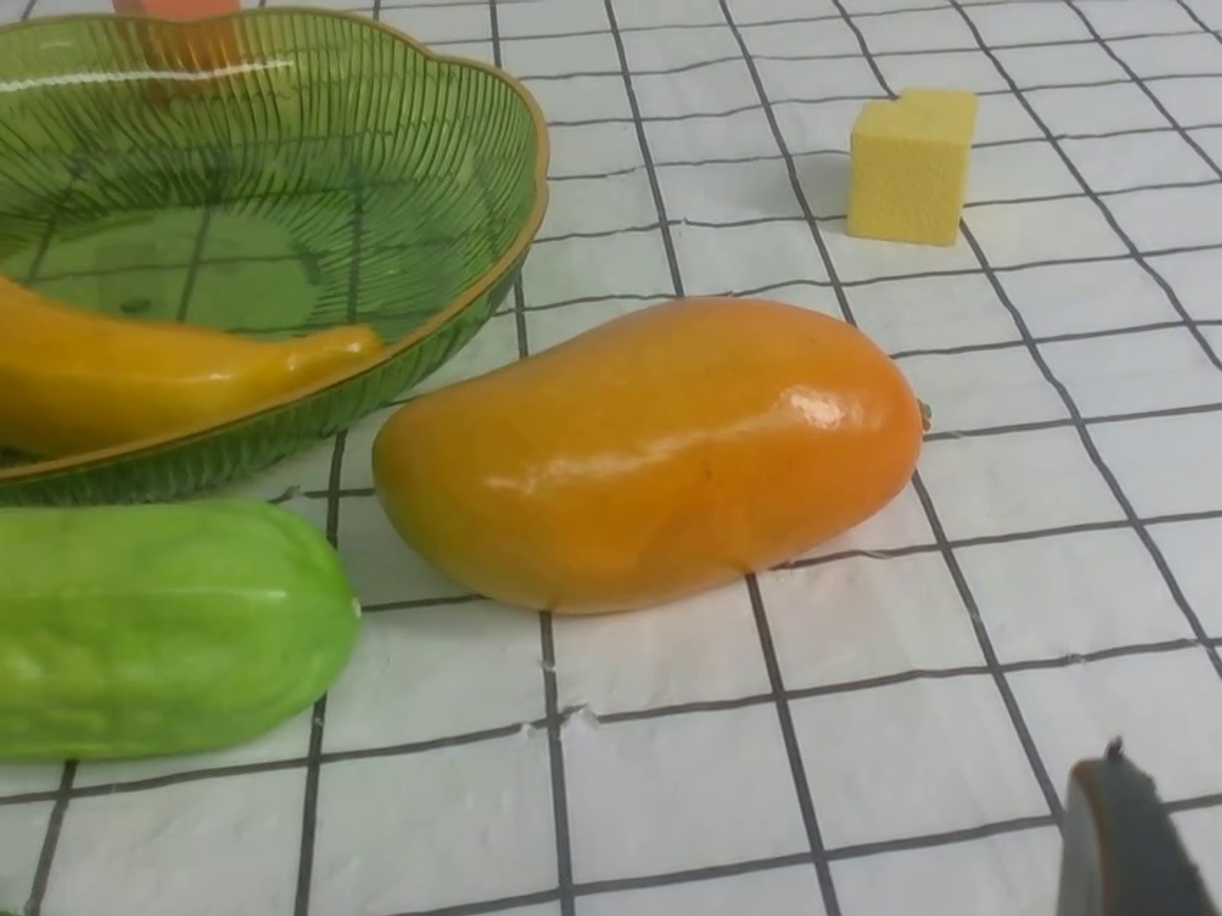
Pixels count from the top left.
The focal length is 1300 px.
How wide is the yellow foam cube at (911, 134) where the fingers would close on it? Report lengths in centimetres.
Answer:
3.7
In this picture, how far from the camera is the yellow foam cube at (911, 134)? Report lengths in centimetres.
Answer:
39.8
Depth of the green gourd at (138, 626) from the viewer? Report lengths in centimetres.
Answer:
23.8
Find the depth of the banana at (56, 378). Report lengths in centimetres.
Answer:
31.1
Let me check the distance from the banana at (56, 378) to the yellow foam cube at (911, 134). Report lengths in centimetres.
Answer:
24.6
